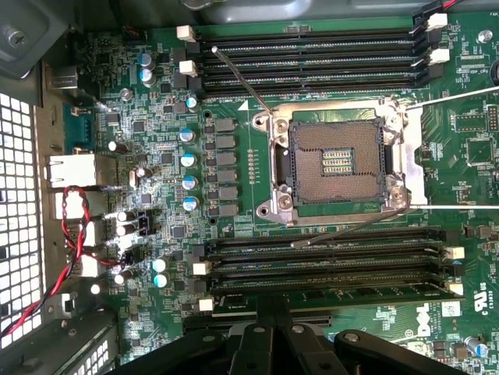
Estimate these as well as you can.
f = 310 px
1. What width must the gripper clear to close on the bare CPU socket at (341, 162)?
5.8 centimeters.
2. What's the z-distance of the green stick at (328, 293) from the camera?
18.1 centimeters.
